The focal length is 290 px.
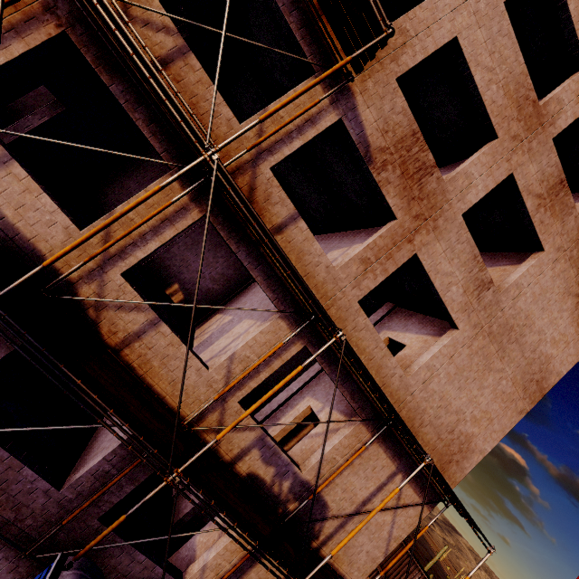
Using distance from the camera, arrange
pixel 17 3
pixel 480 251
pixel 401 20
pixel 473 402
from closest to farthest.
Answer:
pixel 17 3 < pixel 401 20 < pixel 473 402 < pixel 480 251

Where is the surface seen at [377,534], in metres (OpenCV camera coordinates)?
(2.73, 7.58, 8.97)

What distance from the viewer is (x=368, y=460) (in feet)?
27.9

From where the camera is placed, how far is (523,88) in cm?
831

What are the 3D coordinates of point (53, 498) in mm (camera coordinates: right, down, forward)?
(-5136, 4564, 6309)

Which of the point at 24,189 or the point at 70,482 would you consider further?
the point at 70,482

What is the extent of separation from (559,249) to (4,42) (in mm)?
14948

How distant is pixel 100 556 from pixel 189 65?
11114mm

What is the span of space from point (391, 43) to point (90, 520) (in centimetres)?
1327

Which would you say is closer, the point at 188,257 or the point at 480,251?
the point at 480,251

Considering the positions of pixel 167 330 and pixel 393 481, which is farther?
pixel 393 481

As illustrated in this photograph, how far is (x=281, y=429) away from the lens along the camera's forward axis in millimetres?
10641

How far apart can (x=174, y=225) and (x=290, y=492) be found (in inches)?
298

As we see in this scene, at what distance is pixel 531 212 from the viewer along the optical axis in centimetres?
900

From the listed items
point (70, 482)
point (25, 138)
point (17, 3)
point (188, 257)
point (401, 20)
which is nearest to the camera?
point (17, 3)

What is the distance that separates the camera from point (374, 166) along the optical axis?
737 cm

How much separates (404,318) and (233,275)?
325 inches

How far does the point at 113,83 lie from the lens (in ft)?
18.5

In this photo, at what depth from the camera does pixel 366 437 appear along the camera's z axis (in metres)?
8.38

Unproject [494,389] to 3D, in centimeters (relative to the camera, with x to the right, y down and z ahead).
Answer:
(676, 330, 955)

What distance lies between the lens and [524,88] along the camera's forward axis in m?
8.33

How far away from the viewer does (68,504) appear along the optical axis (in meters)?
6.40

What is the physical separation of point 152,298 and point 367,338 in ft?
26.6
